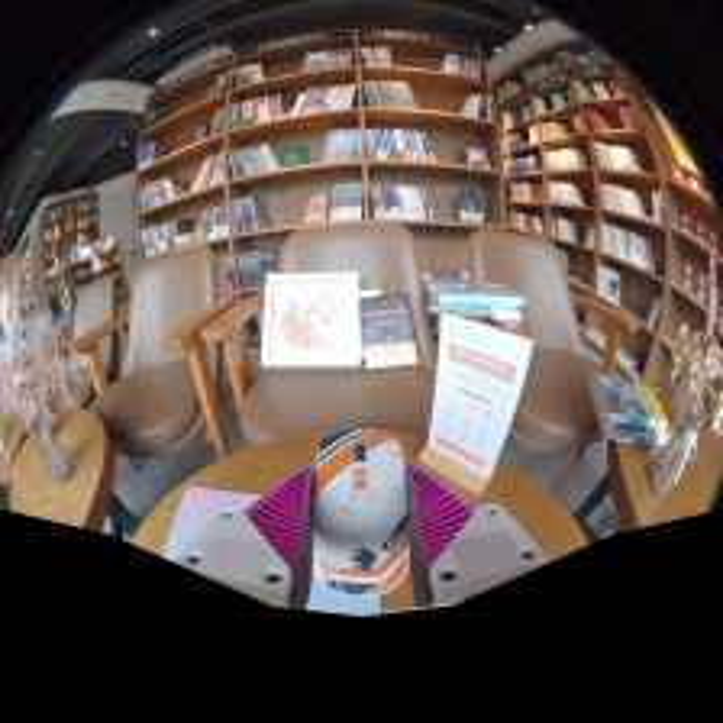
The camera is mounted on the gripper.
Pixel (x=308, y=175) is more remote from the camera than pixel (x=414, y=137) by 1.2 ft.
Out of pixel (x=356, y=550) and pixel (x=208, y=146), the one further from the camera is pixel (x=208, y=146).
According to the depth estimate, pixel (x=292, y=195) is 5.4 ft from the camera.
